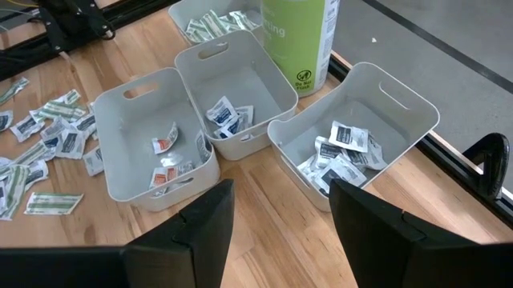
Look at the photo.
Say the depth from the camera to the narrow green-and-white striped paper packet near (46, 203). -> The narrow green-and-white striped paper packet near (46, 203) sits about 15.7 inches away.
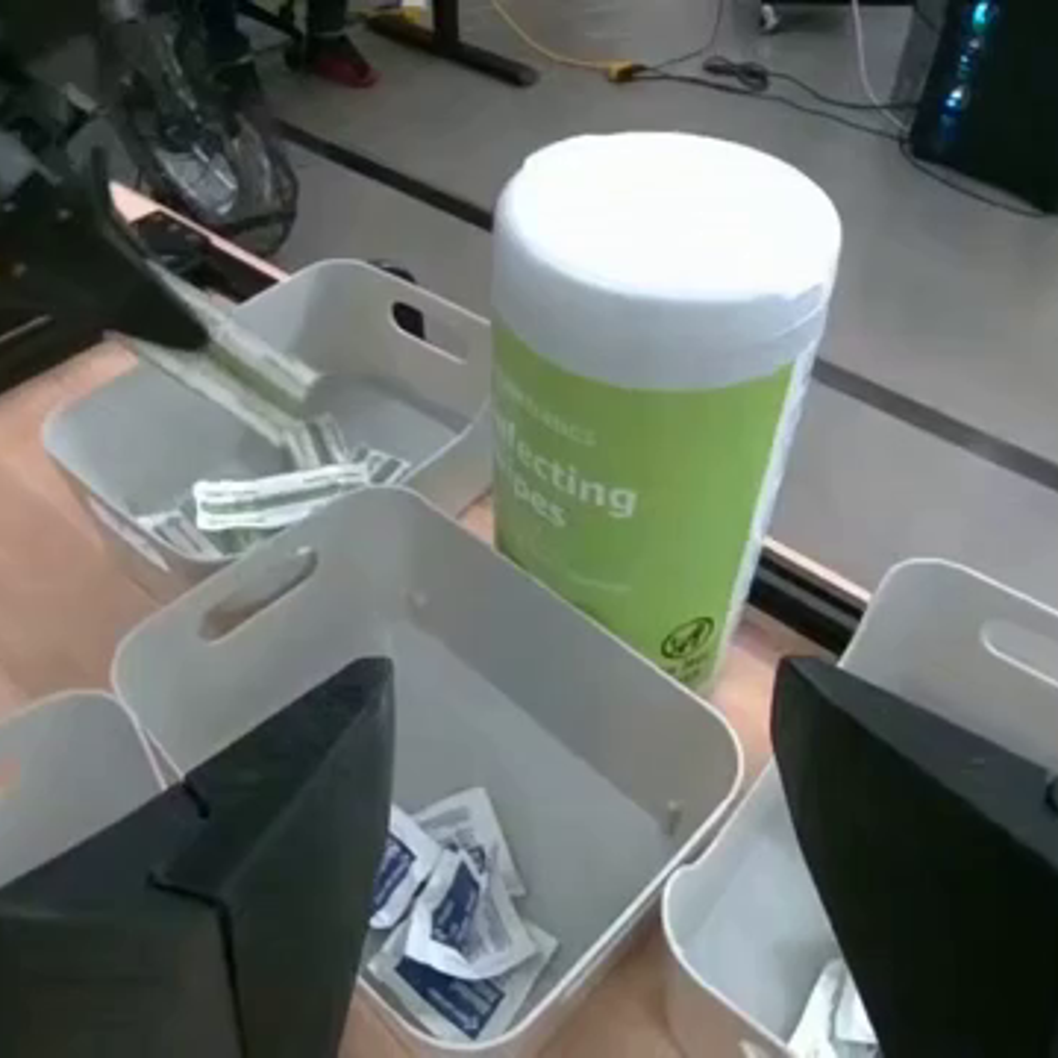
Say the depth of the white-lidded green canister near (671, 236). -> The white-lidded green canister near (671, 236) sits about 10.9 inches away.
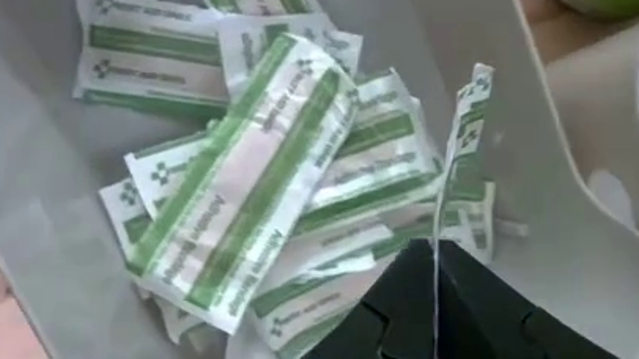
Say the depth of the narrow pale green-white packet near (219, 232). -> The narrow pale green-white packet near (219, 232) sits about 5.8 inches away.
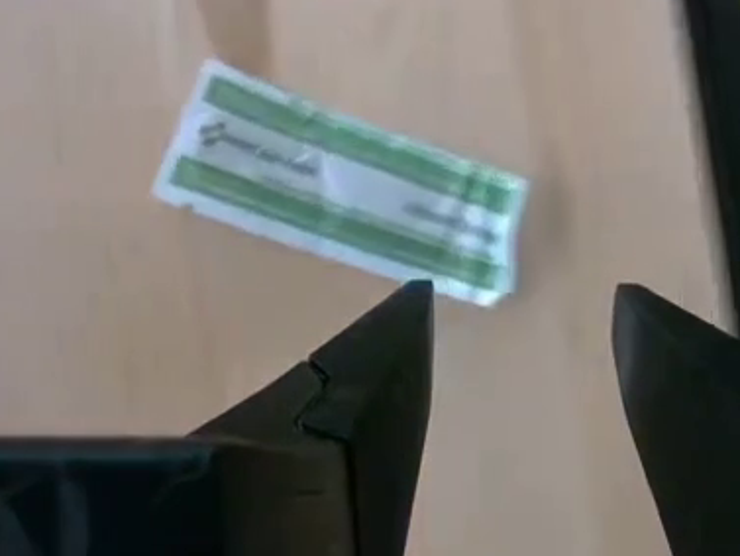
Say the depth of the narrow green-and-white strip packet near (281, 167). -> The narrow green-and-white strip packet near (281, 167) sits about 6.0 inches away.
